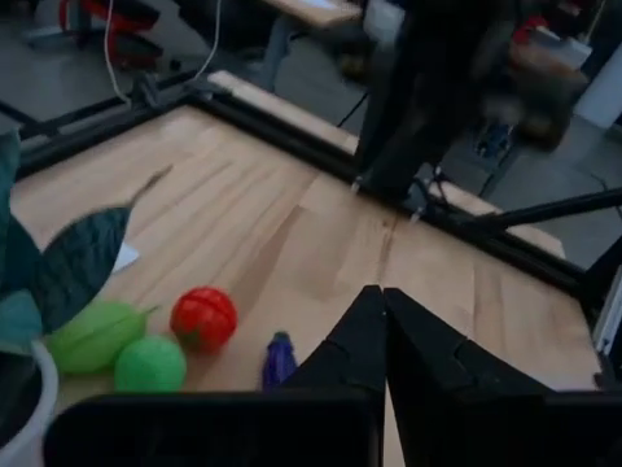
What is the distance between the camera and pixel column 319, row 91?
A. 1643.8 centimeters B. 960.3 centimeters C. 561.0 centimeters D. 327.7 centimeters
D.
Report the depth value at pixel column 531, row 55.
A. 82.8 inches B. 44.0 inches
A.
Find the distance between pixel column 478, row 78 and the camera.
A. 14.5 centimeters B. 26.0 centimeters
B.
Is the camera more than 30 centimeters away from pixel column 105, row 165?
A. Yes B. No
A.
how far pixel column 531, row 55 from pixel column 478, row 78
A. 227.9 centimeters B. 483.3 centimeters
A.
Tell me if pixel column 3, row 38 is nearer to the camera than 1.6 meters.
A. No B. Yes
A.
